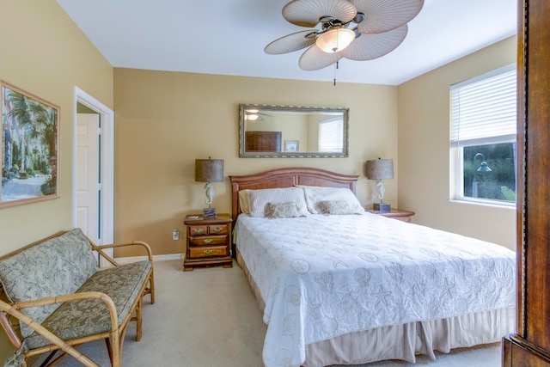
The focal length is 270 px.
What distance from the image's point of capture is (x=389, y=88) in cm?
459

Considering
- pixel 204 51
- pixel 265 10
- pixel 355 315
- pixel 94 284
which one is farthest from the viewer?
pixel 204 51

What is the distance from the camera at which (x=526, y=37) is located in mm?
537

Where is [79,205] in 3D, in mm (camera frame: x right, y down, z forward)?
(-2512, 287, 3498)

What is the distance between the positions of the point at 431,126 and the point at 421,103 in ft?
1.42

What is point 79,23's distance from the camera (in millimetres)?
2607

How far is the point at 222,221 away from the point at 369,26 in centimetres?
262

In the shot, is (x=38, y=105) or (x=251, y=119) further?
(x=251, y=119)

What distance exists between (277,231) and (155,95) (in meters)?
2.65

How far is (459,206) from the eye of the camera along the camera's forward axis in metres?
3.50

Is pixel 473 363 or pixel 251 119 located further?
pixel 251 119

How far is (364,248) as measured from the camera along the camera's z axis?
205 centimetres

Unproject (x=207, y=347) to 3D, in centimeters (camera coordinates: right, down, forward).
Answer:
(-50, 121, 201)

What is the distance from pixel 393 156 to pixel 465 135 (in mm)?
1282

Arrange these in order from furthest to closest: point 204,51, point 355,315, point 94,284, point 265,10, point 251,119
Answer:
1. point 251,119
2. point 204,51
3. point 265,10
4. point 94,284
5. point 355,315

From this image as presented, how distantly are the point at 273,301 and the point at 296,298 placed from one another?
18cm

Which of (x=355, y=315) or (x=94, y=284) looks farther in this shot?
(x=94, y=284)

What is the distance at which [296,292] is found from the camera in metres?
1.59

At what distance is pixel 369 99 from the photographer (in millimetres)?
4535

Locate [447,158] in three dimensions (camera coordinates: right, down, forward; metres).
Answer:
(2.31, -0.33, 3.65)

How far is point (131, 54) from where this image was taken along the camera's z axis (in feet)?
10.9

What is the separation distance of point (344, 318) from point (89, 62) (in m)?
3.47

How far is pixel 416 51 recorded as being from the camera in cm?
325
